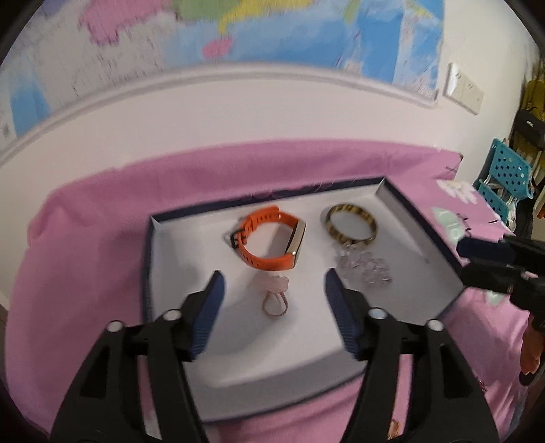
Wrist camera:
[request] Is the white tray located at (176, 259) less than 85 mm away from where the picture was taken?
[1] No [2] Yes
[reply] [1]
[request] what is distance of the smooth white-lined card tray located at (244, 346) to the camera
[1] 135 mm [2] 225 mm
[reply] [1]
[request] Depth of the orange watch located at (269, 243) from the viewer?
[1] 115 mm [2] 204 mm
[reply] [2]
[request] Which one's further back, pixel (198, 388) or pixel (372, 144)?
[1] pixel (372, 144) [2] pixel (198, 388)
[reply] [1]
